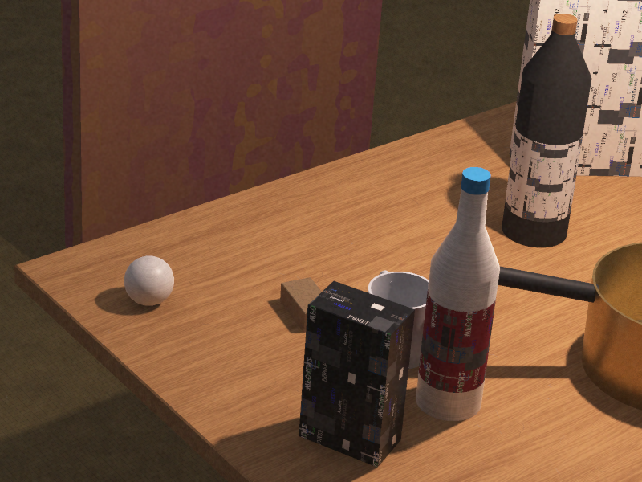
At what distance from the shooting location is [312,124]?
3453 mm

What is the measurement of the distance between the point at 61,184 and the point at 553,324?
1.687 metres

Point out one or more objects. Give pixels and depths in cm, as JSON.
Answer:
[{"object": "ball", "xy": [148, 280], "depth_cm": 211.9}]

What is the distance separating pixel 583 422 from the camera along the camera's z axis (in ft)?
6.598

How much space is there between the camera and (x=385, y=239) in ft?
7.624

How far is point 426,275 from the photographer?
7.403ft

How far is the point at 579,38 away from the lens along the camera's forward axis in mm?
2388

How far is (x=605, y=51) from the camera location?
2.401 m

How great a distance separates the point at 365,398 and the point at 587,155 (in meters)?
0.745

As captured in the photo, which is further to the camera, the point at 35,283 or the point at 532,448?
the point at 35,283

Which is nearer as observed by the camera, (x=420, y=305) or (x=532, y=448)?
(x=532, y=448)

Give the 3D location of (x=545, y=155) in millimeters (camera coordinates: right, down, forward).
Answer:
(288, -110, 2258)

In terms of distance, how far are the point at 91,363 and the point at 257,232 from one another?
88.5 centimetres

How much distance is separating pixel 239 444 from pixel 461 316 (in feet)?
0.925

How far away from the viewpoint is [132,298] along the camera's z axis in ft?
7.025

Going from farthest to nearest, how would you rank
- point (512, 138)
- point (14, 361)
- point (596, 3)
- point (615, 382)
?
point (14, 361)
point (512, 138)
point (596, 3)
point (615, 382)

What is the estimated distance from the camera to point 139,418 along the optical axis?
2988 millimetres

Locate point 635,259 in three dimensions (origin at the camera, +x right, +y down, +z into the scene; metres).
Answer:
(0.382, 0.022, 2.141)
